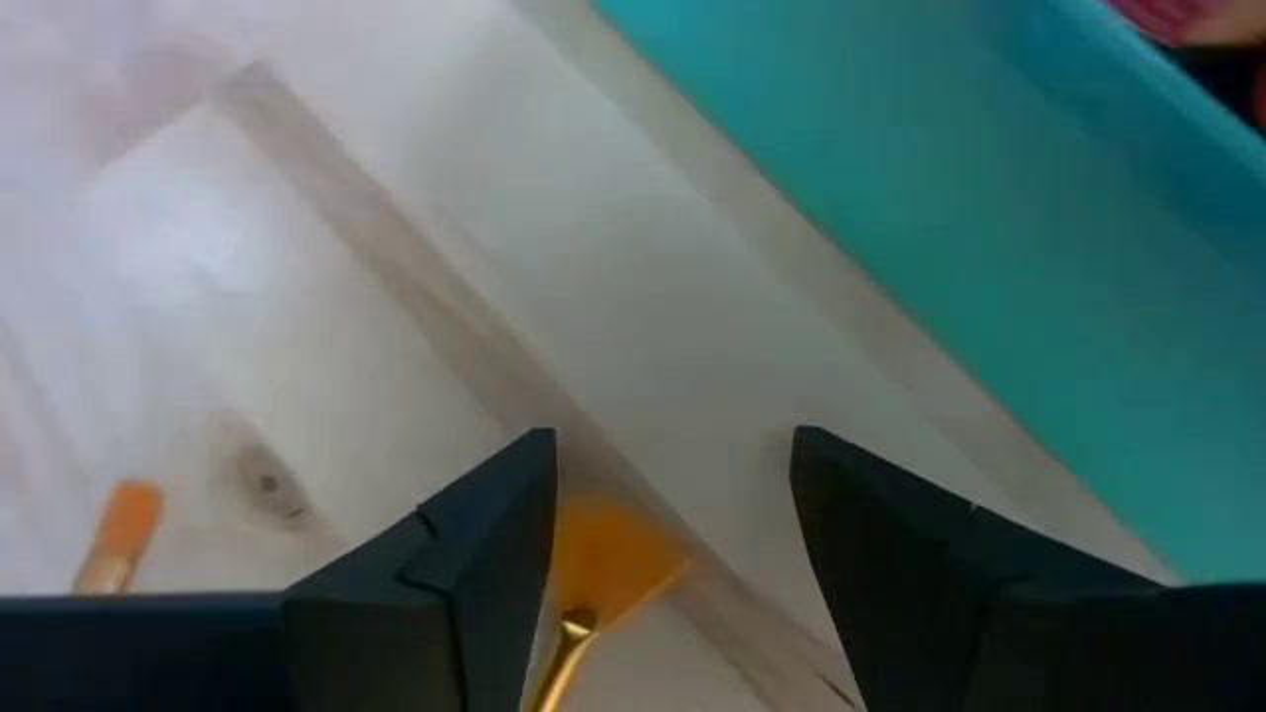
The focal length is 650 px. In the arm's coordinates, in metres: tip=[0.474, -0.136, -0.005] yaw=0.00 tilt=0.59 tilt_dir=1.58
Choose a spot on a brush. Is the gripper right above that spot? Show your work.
Brush: at (592, 592)
Where the gripper would land: (688, 460)
Offset right in the picture ≈ -0.016 m
Offset up in the picture ≈ -0.022 m
Picture right, in the arm's axes = (cos(yaw), sin(yaw)) = (cos(0.00), sin(0.00)) = (1.000, 0.000)
Picture up, in the arm's axes = (-sin(yaw), cos(yaw)) = (0.000, 1.000)
Move = offset right × picture right + offset up × picture up = -0.016 × (1.000, 0.000) + (-0.022) × (0.000, 1.000) = (-0.016, -0.022) m
Goal = tip + move = (0.474, -0.136) + (-0.016, -0.022) = (0.458, -0.158) m
Distance to move = √((-0.016)² + (-0.022)²) = 0.027 m
Lined up (within 0.02 m)? 0.027 ≥ 0.02, so no
